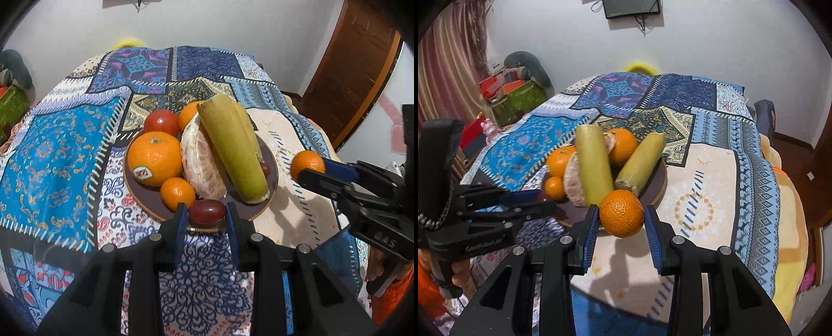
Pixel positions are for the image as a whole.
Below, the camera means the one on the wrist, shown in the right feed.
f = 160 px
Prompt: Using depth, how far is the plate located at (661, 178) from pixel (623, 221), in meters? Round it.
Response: Somewhere around 0.12 m.

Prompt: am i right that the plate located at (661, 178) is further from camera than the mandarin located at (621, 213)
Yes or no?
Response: Yes

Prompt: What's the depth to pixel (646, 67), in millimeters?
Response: That's 1030 mm.

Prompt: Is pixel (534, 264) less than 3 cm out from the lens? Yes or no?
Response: No

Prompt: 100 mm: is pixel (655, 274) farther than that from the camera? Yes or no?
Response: Yes

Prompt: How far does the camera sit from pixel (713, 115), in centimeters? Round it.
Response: About 33 cm.

